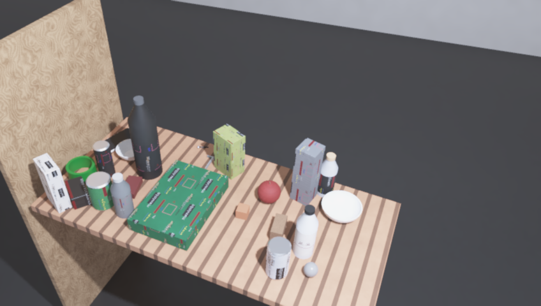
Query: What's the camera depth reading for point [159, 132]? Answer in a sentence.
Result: The distance between the lens and point [159, 132] is 5.8 feet.
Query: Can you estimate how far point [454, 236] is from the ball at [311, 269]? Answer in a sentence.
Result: A straight line from the ball at [311, 269] to point [454, 236] would be 4.8 feet long.
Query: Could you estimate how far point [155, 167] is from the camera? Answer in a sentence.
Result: The distance from the camera to point [155, 167] is 5.1 feet.
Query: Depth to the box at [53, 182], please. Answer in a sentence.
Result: From the viewpoint of this photo, the box at [53, 182] is 4.5 feet away.
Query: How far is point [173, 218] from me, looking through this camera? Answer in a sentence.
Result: Point [173, 218] appears at a camera distance of 4.6 feet.
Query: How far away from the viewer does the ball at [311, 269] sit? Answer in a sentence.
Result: The ball at [311, 269] lies at roughly 4.3 feet from the camera.
